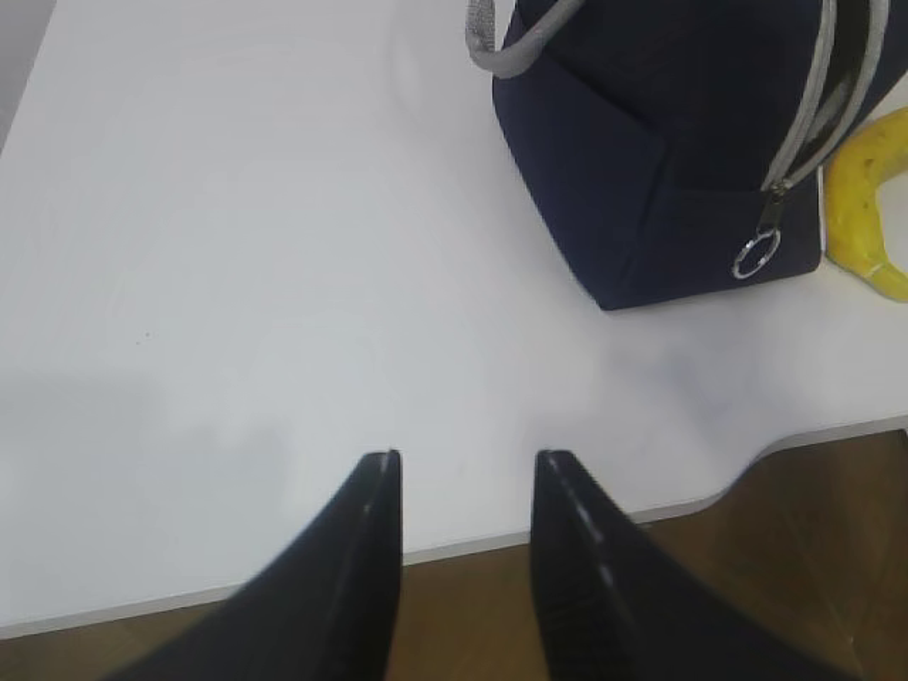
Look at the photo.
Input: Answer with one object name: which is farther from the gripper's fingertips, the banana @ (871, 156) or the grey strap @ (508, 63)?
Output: banana
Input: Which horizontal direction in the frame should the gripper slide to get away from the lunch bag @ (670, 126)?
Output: left
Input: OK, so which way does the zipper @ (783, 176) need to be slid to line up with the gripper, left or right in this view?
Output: left
